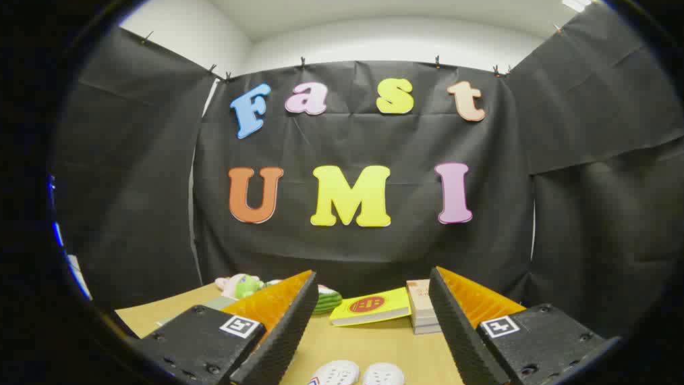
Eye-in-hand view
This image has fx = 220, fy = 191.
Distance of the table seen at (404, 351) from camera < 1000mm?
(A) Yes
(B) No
(A)
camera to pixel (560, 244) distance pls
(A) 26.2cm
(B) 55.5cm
(B)
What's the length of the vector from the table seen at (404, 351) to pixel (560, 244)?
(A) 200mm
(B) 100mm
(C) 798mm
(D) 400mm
(C)
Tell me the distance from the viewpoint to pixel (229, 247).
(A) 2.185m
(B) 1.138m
(B)
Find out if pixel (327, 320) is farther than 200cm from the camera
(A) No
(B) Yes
(A)
